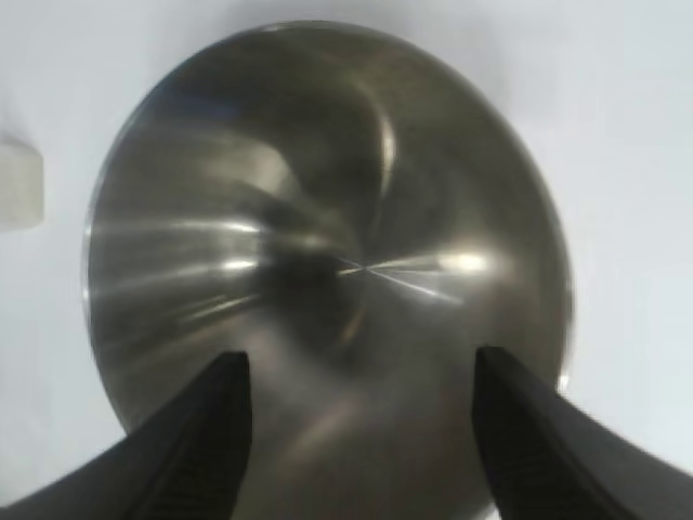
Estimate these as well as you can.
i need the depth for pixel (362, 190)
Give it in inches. Roughly 10.5 inches.
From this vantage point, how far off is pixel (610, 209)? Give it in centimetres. Estimated at 23.9 centimetres.
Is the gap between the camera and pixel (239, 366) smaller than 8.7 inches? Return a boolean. true
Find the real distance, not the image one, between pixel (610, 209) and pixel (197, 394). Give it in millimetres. Just about 202 millimetres.
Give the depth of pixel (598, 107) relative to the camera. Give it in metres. That's 0.238 metres.
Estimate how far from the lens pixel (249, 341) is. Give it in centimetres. It's roughly 28.1 centimetres from the lens.
